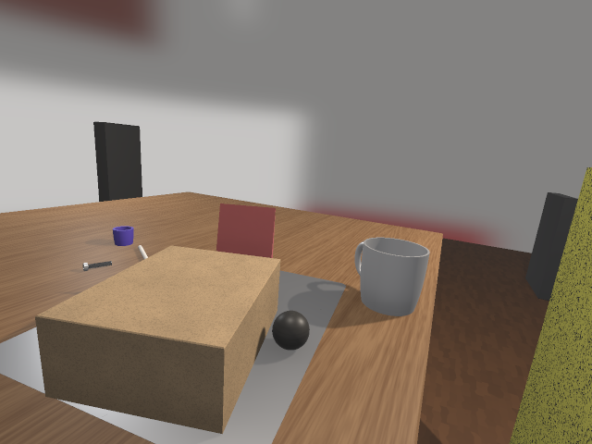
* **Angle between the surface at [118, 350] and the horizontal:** 90°
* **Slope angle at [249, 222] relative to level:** 77°
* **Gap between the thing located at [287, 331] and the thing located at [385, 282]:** 121 mm
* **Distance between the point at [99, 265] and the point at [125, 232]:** 120 mm
